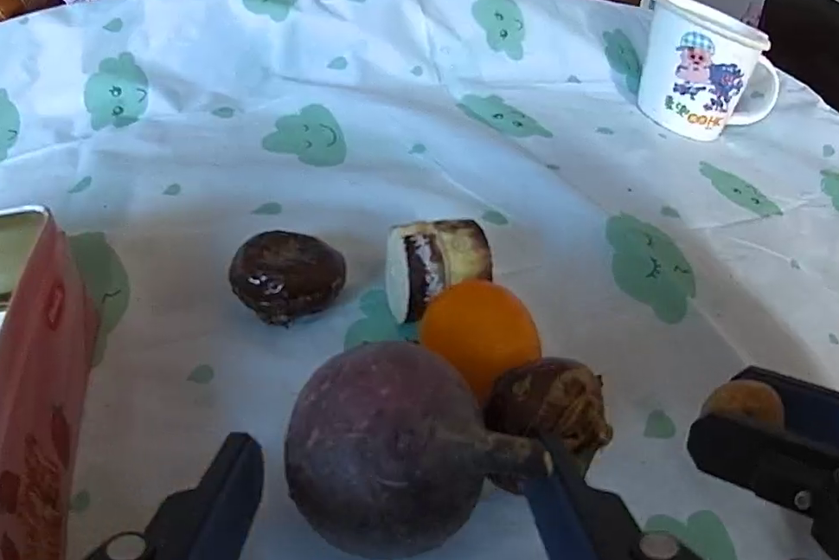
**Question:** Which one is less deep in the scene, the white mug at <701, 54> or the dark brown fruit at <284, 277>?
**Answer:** The dark brown fruit

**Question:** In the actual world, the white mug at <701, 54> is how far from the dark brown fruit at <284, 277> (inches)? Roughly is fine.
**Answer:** About 13 inches

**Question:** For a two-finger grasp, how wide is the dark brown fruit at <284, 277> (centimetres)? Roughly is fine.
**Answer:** About 4 centimetres

